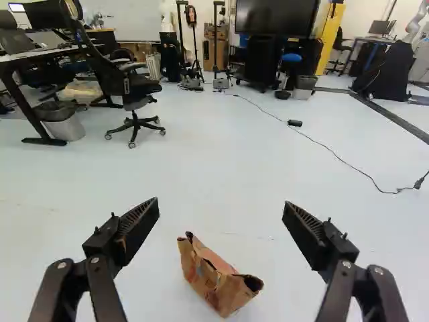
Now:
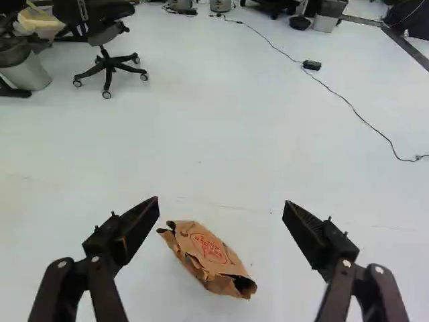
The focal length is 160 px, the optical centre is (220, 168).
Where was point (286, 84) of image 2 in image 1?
[276, 136]
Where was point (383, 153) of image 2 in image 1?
[366, 187]
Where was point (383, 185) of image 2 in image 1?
[371, 214]
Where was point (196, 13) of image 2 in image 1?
[202, 90]
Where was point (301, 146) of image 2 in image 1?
[293, 183]
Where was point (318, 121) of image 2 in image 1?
[305, 163]
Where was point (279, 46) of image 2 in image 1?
[268, 111]
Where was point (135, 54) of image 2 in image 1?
[157, 116]
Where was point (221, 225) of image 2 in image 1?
[228, 251]
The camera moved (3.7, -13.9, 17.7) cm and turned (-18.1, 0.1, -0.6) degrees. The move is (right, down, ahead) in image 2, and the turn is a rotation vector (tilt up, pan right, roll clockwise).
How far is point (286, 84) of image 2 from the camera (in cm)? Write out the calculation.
In image 1: (276, 136)
Lens distortion: small
Without the rotation = (276, 136) rotated by (18.1, -0.1, 0.6) degrees = (283, 79)
Shift in y = 79 - 84 = -5 px, too small to triangulate
Estimated depth ≈ 159.7 cm
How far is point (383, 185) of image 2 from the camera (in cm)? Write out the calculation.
In image 1: (371, 214)
Lens distortion: small
Without the rotation = (371, 214) rotated by (18.1, -0.1, 0.6) degrees = (364, 164)
Shift in y = 164 - 185 = -21 px
Pixels from centre = 164 - 168 = -4 px
Depth = (focal length · move down - pixels from centre · move ahead) / shift = (160 · (-13.9) - (-4) · 17.7) / (-21) = (-2224 - (-70.8)) / (-21) = -2153.2 / (-21) = 102.5 cm
